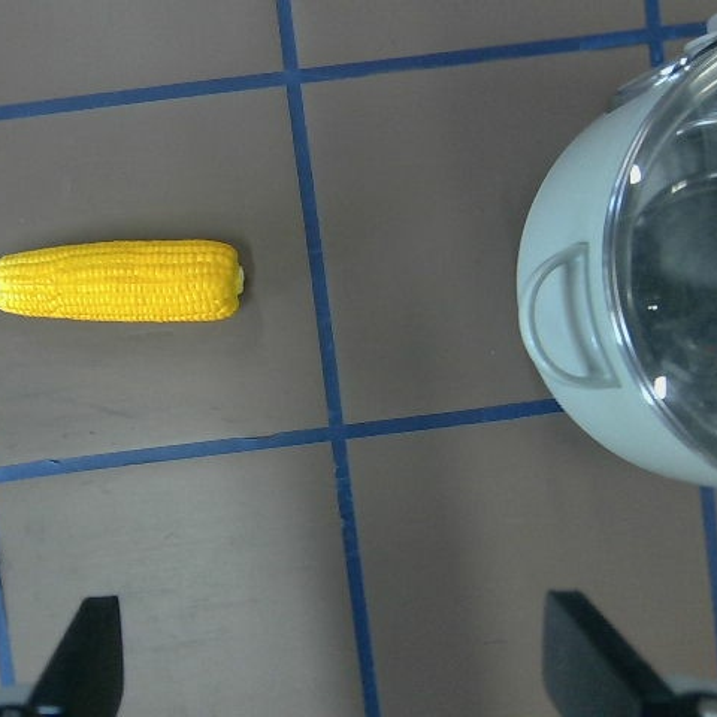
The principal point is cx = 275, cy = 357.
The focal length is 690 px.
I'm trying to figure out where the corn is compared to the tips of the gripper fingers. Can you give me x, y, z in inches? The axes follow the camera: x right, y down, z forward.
(-2.6, -4.1, 9.9)
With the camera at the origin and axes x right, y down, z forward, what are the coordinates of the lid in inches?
(9.4, -2.8, 16.2)
